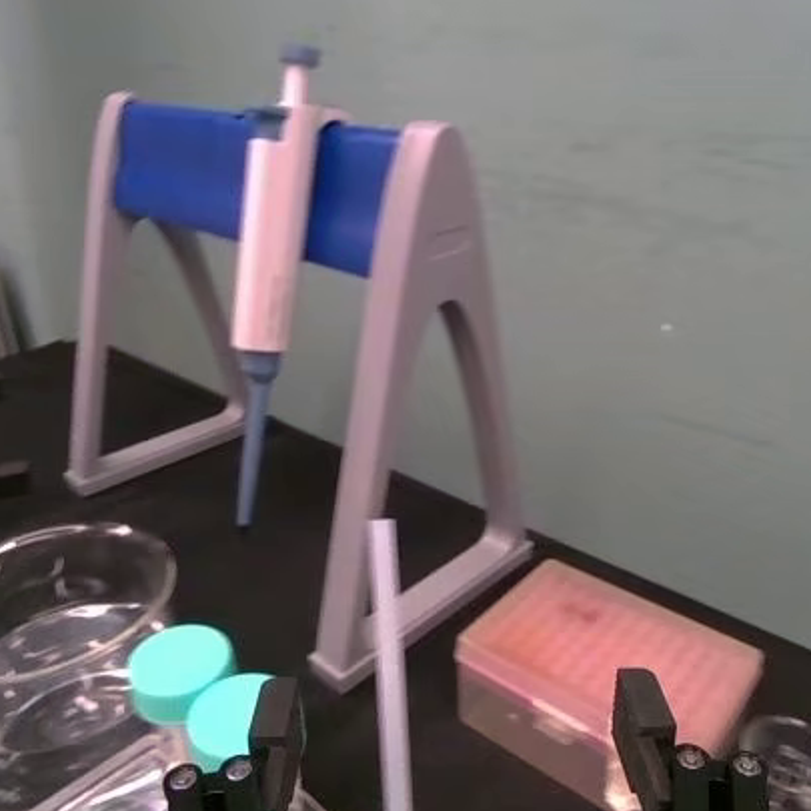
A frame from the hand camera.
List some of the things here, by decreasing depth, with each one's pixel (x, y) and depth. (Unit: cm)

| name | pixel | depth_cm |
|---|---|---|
| pipette | [281, 157] | 36.9 |
| pipette stand | [397, 211] | 34.9 |
| tube with turquoise cap | [175, 665] | 25.8 |

